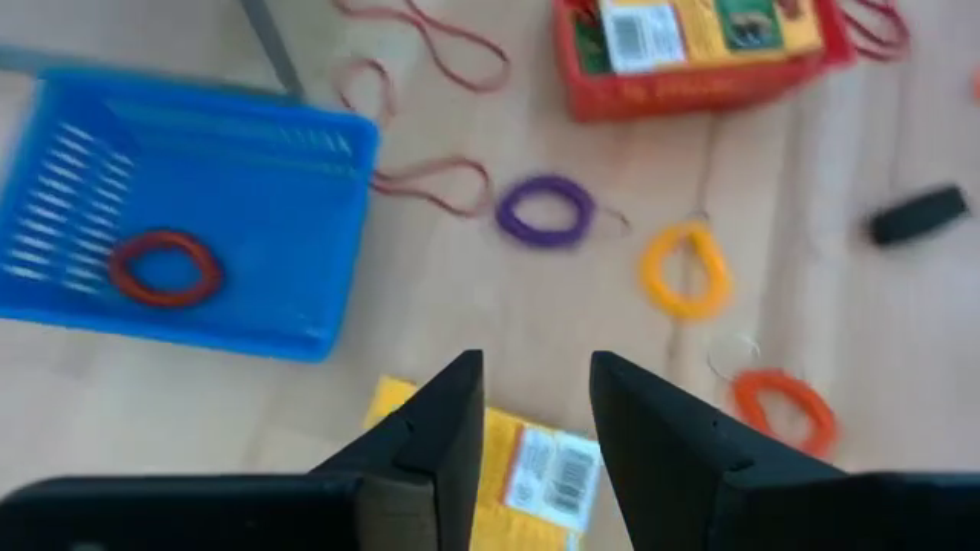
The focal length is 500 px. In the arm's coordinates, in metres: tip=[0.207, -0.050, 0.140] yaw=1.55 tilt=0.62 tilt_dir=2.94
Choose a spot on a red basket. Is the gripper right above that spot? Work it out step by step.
Red basket: at (607, 97)
Spot straight below the gripper: (477, 393)
Gap right in the picture ≈ 0.066 m
Gap up in the picture ≈ 0.153 m
Picture right, in the arm's axes = (cos(yaw), sin(yaw)) = (cos(1.55), sin(1.55)) = (0.021, 1.000)
Picture up, in the arm's axes = (-sin(yaw), cos(yaw)) = (-1.000, 0.021)
Move = gap right · picture right + gap up · picture up = 0.066 · (0.021, 1.000) + 0.153 · (-1.000, 0.021) = (-0.152, 0.069) m
New position = tip + move = (0.207, -0.050) + (-0.152, 0.069) = (0.055, 0.019) m
Distance to move = √((-0.152)² + 0.069²) = 0.167 m
Lined up (within 0.02 m)? 0.167 ≥ 0.02, so no
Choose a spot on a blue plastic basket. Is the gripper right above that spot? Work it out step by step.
Blue plastic basket: at (150, 153)
Spot straight below the gripper: (477, 393)
Gap right in the picture ≈ -0.181 m
Gap up in the picture ≈ 0.128 m
Picture right, in the arm's axes = (cos(yaw), sin(yaw)) = (cos(1.55), sin(1.55)) = (0.021, 1.000)
Picture up, in the arm's axes = (-sin(yaw), cos(yaw)) = (-1.000, 0.021)
Move = gap right · picture right + gap up · picture up = -0.181 · (0.021, 1.000) + 0.128 · (-1.000, 0.021) = (-0.132, -0.178) m
New position = tip + move = (0.207, -0.050) + (-0.132, -0.178) = (0.075, -0.228) m
Distance to move = √((-0.132)² + (-0.178)²) = 0.222 m
Lined up (within 0.02 m)? 0.222 ≥ 0.02, so no
